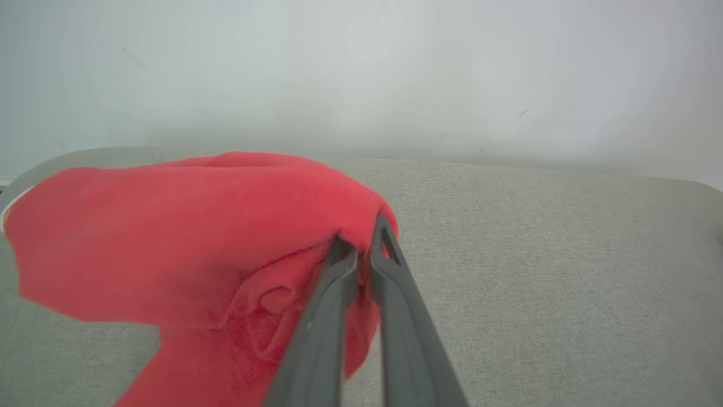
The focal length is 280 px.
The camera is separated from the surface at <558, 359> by 20.6cm.
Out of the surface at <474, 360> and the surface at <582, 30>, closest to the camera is the surface at <474, 360>.
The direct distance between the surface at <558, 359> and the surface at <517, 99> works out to 32.8cm.
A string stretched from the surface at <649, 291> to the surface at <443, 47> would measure 33.1cm.
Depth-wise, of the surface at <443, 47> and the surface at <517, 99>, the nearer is the surface at <443, 47>.
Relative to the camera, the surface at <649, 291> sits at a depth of 25.1cm.
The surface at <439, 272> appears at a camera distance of 23.6cm.
